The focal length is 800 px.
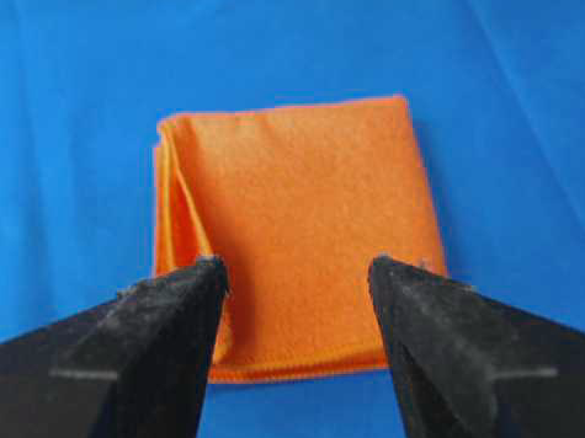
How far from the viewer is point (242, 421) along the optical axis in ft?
1.196

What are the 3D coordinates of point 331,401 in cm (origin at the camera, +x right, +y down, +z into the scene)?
(1.8, 8.4, 36.7)

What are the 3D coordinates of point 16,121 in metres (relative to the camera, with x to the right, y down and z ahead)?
(-0.162, -0.058, 0.472)

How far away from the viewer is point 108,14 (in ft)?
1.686

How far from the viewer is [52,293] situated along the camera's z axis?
0.408 m

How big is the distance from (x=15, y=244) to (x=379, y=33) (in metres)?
0.245

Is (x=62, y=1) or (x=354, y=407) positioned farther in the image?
(x=62, y=1)

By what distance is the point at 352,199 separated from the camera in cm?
41.5

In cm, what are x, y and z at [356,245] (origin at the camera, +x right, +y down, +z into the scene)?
(3.2, 1.3, 40.1)

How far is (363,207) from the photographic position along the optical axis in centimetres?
41.2

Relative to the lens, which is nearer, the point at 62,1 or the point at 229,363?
the point at 229,363

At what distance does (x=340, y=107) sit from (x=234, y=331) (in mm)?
143

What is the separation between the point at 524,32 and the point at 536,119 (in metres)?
0.067

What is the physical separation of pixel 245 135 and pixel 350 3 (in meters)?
0.126

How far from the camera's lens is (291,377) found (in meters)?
0.372

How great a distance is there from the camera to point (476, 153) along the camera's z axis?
1.433 ft

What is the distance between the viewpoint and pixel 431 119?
1.480 ft

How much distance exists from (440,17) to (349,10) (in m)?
0.056

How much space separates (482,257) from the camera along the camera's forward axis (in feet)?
1.319

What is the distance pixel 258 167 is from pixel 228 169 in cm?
1.6
